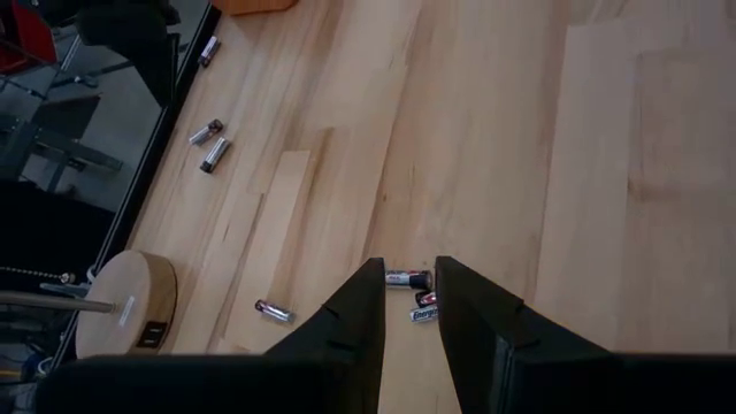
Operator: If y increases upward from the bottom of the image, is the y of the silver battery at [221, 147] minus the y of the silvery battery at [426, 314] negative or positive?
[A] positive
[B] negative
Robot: A
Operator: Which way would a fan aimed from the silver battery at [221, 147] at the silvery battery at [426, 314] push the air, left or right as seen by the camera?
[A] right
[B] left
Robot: A
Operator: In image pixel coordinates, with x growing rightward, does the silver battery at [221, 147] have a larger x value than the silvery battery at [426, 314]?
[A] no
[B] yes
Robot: A
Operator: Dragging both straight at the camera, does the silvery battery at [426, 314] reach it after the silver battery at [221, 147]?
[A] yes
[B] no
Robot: B
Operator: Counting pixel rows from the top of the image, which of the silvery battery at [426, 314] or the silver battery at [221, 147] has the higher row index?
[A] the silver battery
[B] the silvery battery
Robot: B
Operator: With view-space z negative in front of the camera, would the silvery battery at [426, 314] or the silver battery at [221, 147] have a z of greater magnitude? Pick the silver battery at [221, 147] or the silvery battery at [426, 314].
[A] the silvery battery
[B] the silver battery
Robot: B
